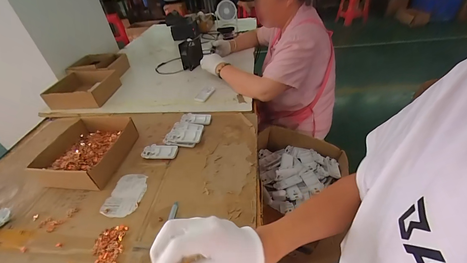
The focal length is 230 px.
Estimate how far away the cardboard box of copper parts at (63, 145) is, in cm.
64.3
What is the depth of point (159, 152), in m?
0.632
